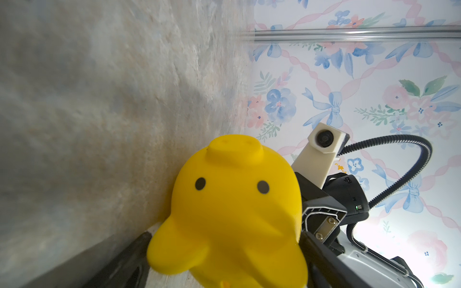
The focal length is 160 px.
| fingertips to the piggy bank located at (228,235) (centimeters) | 3 |
